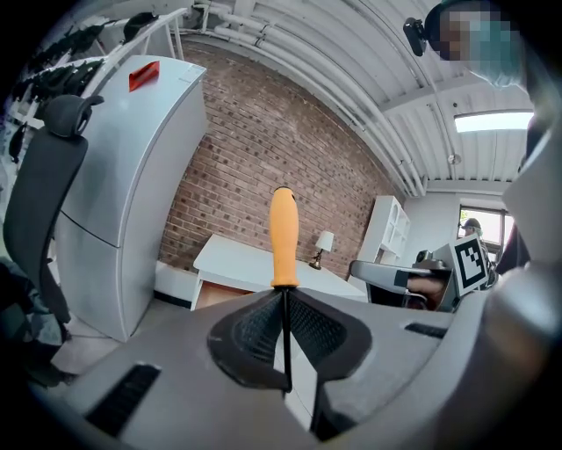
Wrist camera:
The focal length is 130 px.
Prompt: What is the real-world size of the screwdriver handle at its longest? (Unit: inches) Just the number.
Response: 3.5

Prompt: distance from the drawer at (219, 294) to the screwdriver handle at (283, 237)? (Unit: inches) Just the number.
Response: 29.8

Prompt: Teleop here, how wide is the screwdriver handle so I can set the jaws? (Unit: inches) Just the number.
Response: 0.9

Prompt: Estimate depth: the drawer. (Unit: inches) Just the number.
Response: 25.7

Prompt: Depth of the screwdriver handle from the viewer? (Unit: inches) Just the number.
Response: 4.3

